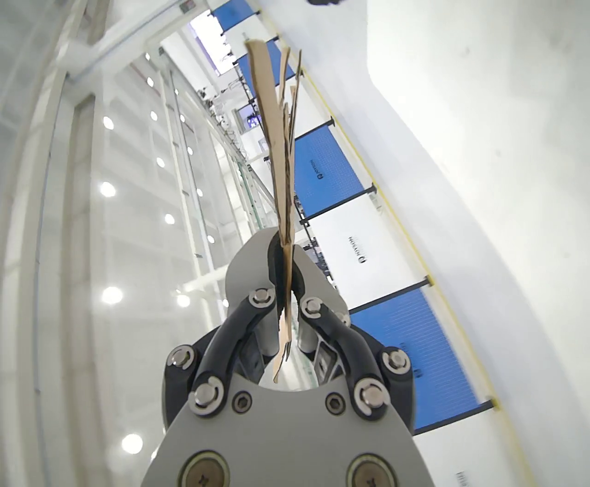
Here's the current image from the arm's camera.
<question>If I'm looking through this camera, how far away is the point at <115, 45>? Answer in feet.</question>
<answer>Approx. 14.1 ft</answer>
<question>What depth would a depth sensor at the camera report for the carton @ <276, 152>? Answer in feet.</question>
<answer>Approx. 0.3 ft</answer>
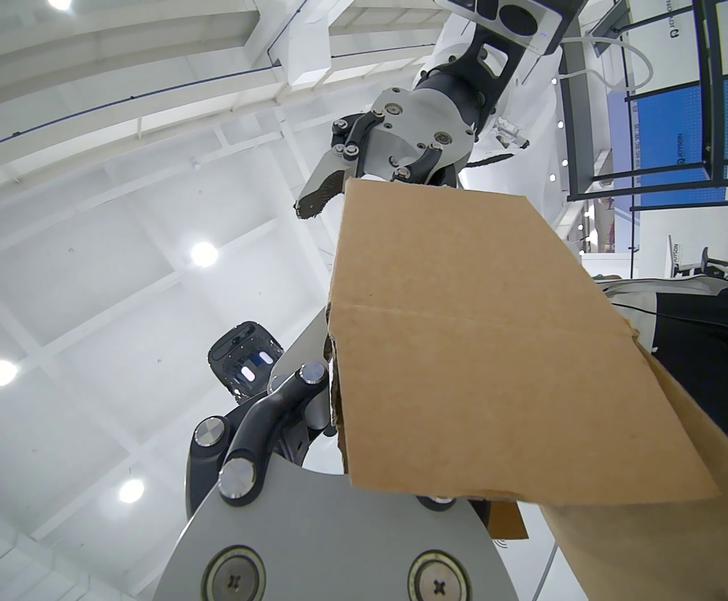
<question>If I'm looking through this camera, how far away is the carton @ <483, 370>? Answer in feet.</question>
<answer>Approx. 0.2 ft</answer>
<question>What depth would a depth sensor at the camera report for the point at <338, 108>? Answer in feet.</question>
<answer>Approx. 11.9 ft</answer>
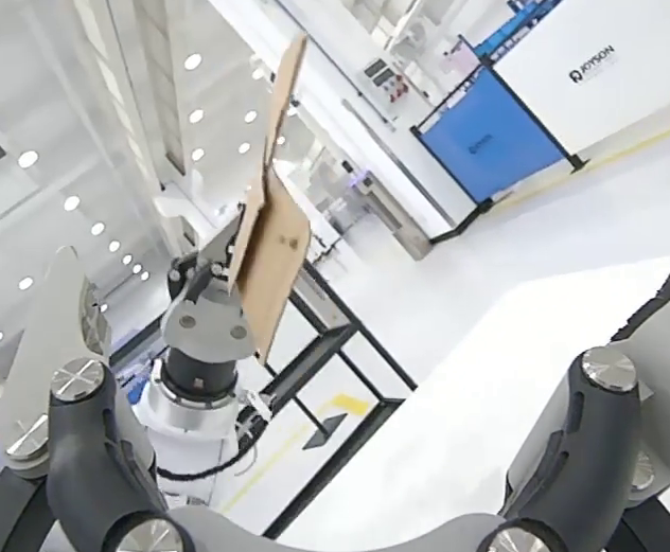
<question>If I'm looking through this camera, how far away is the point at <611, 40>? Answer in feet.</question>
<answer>Approx. 9.2 ft</answer>
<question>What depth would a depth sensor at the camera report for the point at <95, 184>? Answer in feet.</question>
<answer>Approx. 17.0 ft</answer>
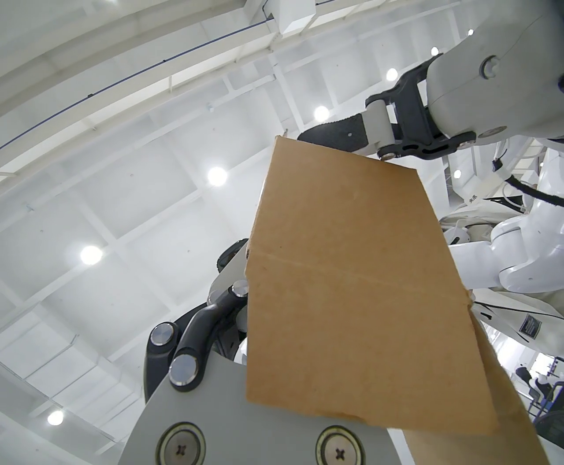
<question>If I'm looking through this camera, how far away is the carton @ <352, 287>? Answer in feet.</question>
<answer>Approx. 0.2 ft</answer>
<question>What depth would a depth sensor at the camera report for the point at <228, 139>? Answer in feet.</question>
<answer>Approx. 11.1 ft</answer>
